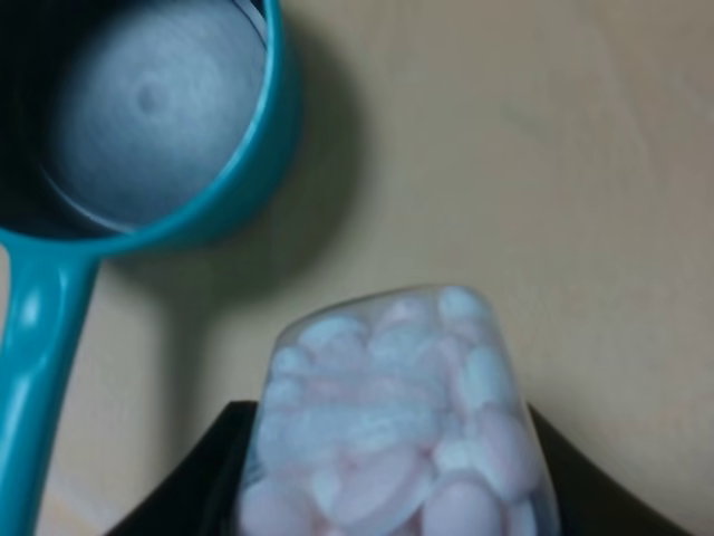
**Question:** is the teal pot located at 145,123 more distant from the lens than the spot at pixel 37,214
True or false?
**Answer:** true

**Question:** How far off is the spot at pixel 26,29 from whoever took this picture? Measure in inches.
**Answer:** I'd estimate 9.0 inches.

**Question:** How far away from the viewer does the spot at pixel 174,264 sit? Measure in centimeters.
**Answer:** The spot at pixel 174,264 sits about 23.4 centimeters away.

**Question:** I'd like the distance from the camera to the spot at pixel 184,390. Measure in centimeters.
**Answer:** It's about 23.4 centimeters away.

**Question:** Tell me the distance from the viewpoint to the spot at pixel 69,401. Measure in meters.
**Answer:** I'd say 0.237 meters.

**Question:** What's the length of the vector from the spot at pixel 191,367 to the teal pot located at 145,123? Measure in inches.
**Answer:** approx 3.3 inches

